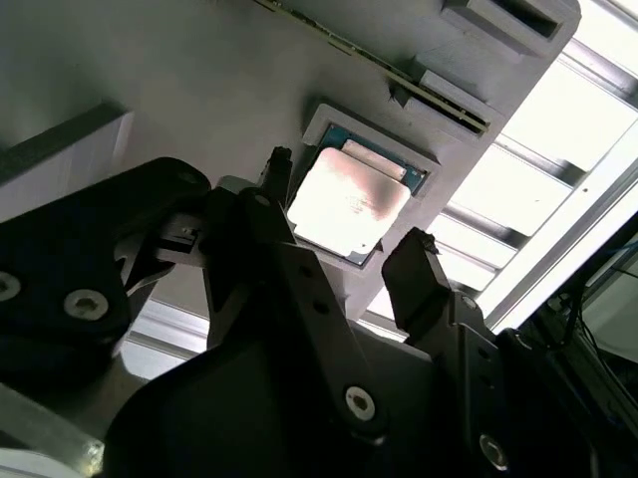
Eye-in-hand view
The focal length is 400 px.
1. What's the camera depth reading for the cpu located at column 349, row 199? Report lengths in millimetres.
Approximately 168 mm.
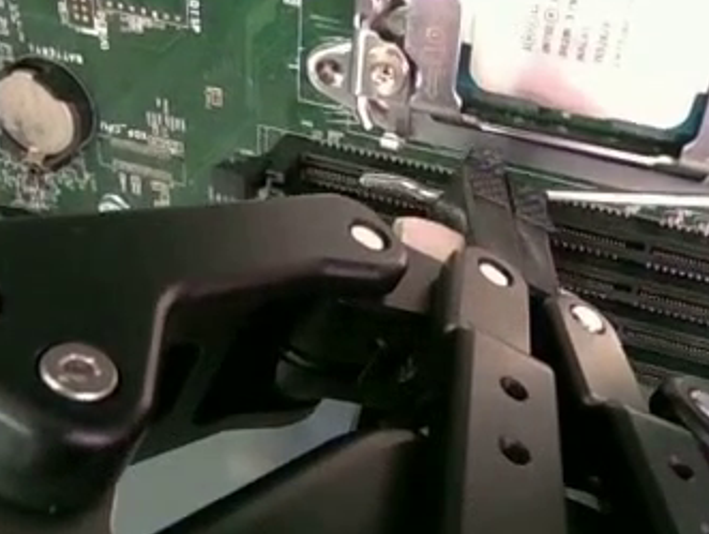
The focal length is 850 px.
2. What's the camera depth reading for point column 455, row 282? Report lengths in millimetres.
Approximately 112 mm.
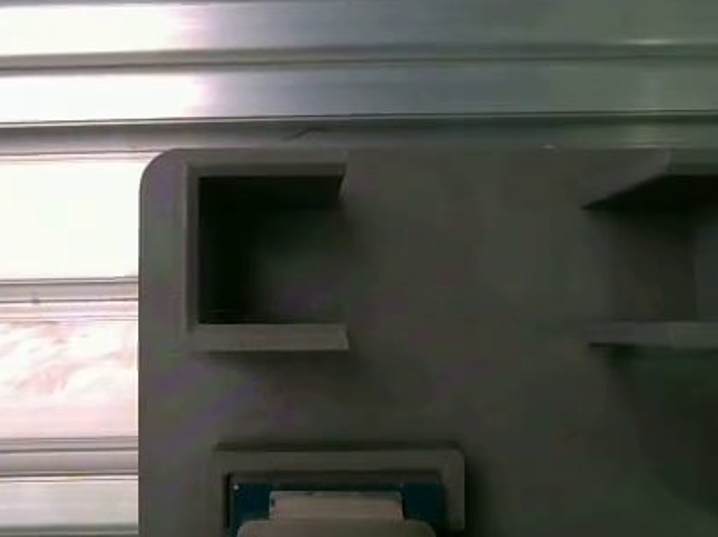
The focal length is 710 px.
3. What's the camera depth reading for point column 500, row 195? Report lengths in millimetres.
Approximately 176 mm.
